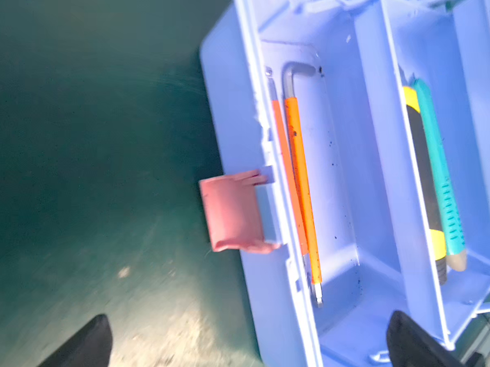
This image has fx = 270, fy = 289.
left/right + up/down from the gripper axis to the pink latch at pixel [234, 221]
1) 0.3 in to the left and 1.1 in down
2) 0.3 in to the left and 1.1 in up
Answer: 1
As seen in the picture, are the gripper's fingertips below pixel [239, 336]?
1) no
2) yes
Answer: 1
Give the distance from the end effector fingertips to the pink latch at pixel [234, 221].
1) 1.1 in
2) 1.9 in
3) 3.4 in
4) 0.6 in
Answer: 3
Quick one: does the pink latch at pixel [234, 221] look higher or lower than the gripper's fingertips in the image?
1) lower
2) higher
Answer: 2
